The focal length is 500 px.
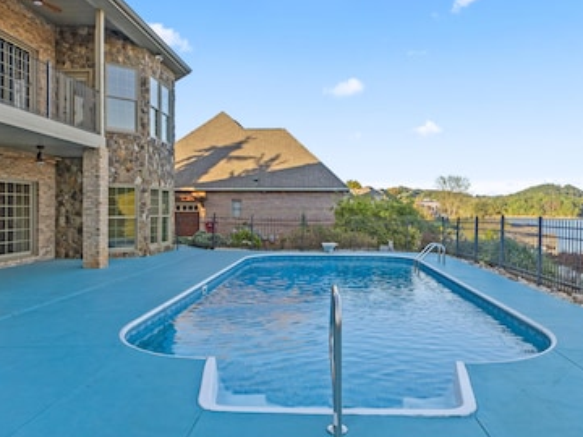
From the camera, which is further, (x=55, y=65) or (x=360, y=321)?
(x=55, y=65)

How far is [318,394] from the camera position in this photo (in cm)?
506

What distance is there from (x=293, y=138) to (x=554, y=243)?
17525 millimetres

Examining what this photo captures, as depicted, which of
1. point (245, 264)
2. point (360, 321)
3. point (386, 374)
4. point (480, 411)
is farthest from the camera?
point (245, 264)

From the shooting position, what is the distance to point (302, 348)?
6.69 m

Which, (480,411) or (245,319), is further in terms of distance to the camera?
(245,319)

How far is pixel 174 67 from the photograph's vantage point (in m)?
17.7

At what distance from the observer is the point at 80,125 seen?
12890 millimetres

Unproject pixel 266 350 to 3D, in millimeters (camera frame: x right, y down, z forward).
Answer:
(-325, 1749, 6656)

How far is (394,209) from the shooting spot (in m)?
21.5

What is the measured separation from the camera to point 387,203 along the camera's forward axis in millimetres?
21870

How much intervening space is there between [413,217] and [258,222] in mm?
7229

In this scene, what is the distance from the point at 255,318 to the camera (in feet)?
28.3

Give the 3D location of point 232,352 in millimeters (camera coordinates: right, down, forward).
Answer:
(-762, 1744, 6574)

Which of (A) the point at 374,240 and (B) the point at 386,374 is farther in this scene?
(A) the point at 374,240

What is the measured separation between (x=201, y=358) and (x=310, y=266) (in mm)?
10695

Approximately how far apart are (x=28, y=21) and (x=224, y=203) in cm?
1250

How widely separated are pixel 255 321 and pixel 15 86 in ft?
28.0

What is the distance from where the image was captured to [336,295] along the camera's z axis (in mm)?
3514

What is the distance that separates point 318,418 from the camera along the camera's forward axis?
385 cm

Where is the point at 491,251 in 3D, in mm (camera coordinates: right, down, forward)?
(5968, 1004, 14741)

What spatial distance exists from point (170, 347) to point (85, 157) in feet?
25.1

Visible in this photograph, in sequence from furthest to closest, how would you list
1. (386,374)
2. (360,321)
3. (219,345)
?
(360,321), (219,345), (386,374)
